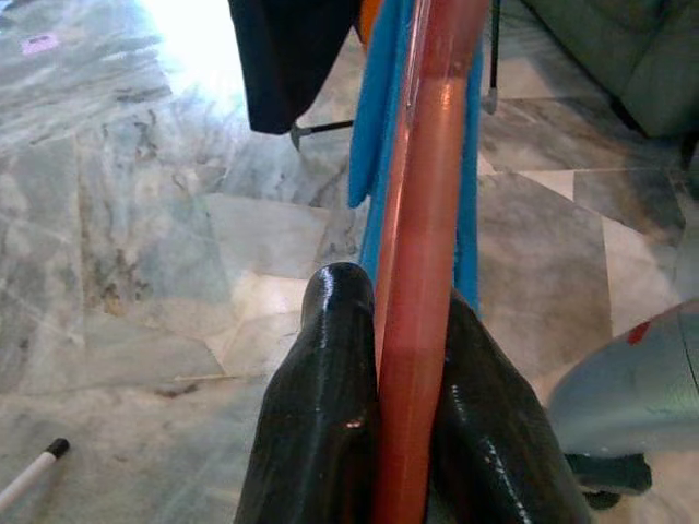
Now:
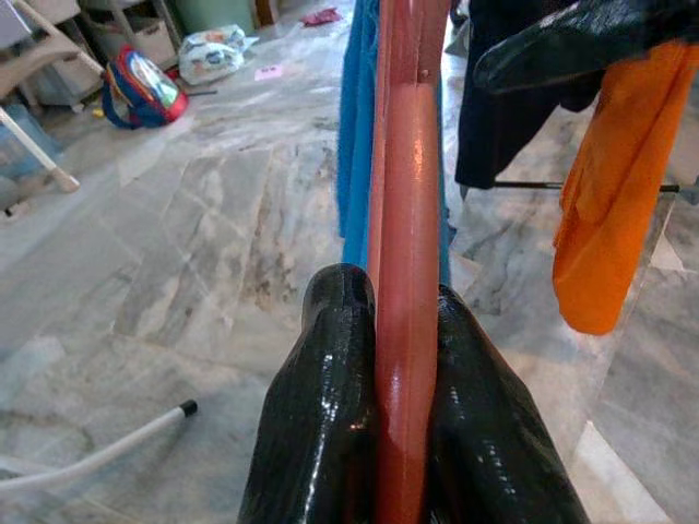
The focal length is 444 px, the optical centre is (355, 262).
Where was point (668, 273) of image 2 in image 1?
[484, 178]
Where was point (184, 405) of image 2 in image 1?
[51, 448]
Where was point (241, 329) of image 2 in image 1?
[97, 343]
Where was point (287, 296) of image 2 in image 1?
[140, 293]
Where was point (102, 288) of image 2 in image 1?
out of view
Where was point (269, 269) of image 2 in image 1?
[110, 270]
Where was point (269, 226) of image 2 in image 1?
[96, 223]
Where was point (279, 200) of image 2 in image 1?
[99, 191]
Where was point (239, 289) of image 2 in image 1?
[81, 302]
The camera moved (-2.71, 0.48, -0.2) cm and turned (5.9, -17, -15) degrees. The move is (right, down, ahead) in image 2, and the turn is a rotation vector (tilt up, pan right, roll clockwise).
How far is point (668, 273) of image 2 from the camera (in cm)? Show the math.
Same point in image 1: (484, 178)
Lens distortion: small
Corrected for the turn = (484, 178) rotated by (-5.9, 17, 15) degrees = (656, 275)
Parallax in x = 656 − 668 = -12 px
Pixels from centre = 656 − 355 = 301 px
Depth = (focal length × move right − pixels from centre × move ahead) ÷ parallax = (444 × (-2.71) − 301 × (-0.2)) ÷ (-12) = (-1203.24 − (-60.2)) ÷ (-12) = -1143.04 ÷ (-12) = 95.3 cm
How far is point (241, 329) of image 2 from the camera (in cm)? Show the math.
Same point in image 1: (97, 343)
Lens distortion: small
Corrected for the turn = (97, 343) rotated by (-5.9, 17, 15) degrees = (232, 331)
Parallax in x = 232 − 241 = -9 px, too small to triangulate
Depth by eye ≈ 100.7 cm
